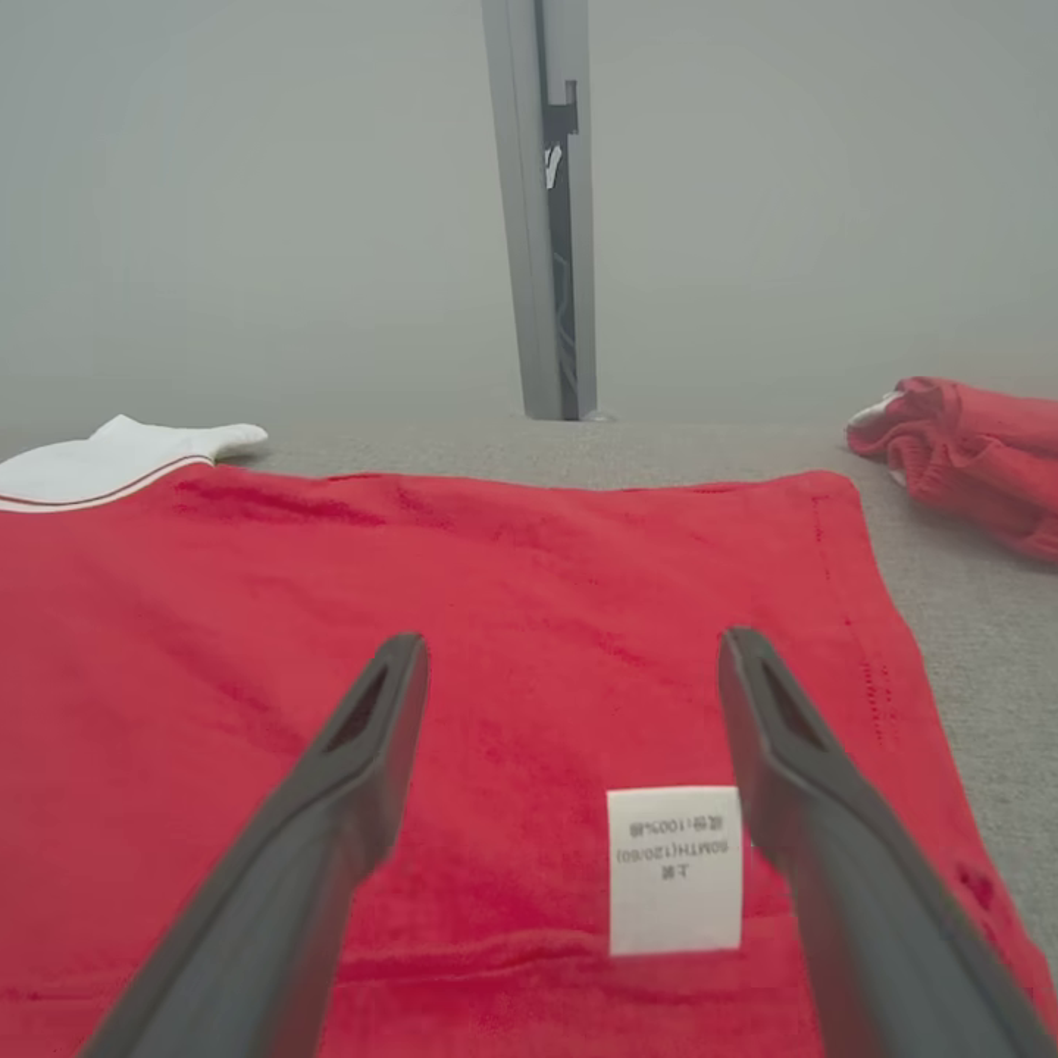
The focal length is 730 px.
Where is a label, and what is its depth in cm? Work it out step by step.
Pixel: (675, 867)
Edge pixels: (674, 786), (677, 951)
Size in pixels = √((677 − 674)² + (951 − 786)²) = 165 px
True size ≈ 3.3 cm
Distance = focal length × true size / size in pixels = 730 × 3.3 / 165 = 14.6 cm
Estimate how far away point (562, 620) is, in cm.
23.6
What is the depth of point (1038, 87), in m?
0.486
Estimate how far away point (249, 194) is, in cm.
60.5
